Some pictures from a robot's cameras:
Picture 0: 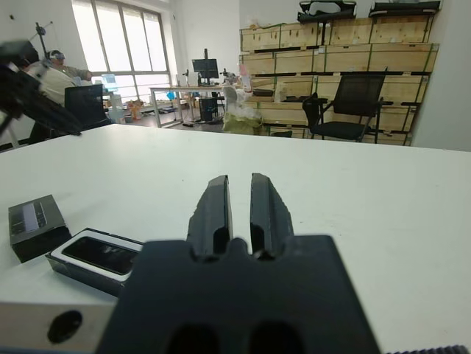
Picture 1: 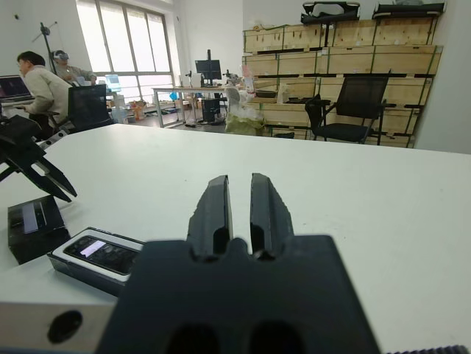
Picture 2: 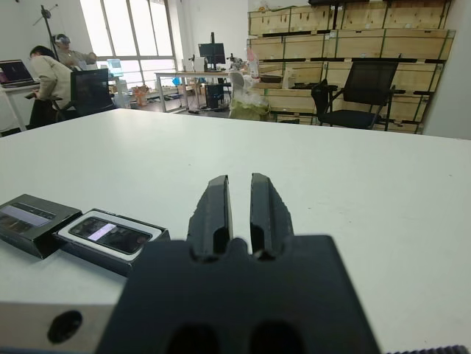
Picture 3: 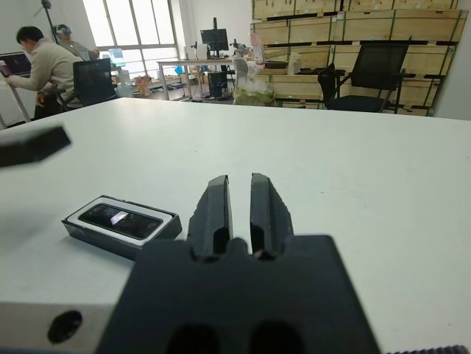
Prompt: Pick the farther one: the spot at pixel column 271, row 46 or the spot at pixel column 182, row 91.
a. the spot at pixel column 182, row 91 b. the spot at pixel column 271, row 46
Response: a.

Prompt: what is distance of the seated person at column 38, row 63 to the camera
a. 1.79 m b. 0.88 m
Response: a.

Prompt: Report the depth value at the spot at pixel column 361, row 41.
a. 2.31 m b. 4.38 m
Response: a.

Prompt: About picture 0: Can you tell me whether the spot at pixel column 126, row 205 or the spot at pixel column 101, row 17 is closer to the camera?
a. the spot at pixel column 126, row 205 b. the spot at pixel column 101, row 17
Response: a.

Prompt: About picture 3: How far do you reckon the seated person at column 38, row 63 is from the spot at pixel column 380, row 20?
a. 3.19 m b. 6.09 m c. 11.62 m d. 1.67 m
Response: a.

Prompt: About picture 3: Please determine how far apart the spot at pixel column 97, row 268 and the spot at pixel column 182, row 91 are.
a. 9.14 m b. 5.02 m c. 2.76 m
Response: b.

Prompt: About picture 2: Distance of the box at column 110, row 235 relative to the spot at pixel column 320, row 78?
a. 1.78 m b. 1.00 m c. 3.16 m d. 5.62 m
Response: c.

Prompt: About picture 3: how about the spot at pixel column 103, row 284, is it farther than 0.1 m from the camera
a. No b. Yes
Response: b.

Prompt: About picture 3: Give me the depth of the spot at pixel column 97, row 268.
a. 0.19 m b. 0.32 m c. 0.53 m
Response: a.

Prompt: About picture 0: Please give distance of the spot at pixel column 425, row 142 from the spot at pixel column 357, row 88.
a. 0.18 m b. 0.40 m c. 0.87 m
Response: c.

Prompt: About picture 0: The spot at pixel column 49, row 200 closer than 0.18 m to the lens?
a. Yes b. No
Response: b.

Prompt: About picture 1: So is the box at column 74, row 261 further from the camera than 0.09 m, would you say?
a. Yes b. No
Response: a.

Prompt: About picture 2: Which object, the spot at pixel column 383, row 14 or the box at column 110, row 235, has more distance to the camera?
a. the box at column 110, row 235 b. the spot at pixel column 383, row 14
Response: b.

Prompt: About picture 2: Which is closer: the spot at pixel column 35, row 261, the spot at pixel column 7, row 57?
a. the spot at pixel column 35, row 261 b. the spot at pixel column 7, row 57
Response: a.

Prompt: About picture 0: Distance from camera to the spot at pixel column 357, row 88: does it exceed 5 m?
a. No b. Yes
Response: a.

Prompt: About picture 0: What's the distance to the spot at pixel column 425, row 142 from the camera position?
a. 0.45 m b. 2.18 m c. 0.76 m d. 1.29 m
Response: b.

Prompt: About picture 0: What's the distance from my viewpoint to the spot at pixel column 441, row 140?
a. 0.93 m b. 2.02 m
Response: b.

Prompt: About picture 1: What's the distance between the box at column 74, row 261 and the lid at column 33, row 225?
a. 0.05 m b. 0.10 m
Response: b.

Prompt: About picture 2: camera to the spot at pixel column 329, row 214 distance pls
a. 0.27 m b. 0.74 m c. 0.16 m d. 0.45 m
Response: a.

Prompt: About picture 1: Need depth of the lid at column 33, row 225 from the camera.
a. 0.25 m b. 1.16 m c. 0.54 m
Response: a.

